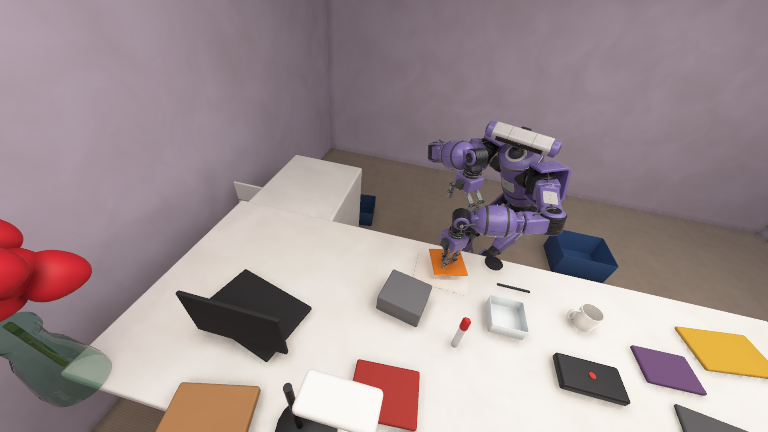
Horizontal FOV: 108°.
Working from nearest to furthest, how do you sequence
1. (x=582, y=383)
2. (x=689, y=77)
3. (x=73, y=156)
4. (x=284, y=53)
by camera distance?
1. (x=582, y=383)
2. (x=73, y=156)
3. (x=284, y=53)
4. (x=689, y=77)

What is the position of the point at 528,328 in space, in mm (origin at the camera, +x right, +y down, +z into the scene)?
(557, 433, 1091)

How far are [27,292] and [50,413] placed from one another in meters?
1.034

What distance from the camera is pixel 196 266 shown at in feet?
4.032

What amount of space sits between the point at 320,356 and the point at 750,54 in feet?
12.729

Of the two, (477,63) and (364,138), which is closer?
(477,63)

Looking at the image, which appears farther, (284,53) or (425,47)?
(425,47)

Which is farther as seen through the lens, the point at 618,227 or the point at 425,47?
the point at 618,227

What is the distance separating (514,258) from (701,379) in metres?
1.447

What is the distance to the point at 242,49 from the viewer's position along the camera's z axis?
1.766 metres

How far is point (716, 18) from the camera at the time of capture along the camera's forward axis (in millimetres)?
2208

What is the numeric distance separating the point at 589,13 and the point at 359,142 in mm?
2468

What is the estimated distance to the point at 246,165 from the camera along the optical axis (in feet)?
6.755

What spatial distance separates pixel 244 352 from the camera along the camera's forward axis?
3.217 feet

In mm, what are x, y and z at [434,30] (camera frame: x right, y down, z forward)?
(475, -1744, 2664)

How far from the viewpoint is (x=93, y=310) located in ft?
4.052

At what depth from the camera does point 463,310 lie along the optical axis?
3.912ft

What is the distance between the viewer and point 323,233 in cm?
145.7

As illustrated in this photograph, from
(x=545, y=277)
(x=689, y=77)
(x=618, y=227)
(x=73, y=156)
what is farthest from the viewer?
(x=618, y=227)

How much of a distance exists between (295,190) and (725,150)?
3999 mm

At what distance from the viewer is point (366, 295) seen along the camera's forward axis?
3.943 feet

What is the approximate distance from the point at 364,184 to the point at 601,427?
261.6 cm

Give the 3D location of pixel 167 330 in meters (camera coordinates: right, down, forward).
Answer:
(-0.773, 0.409, 1.012)
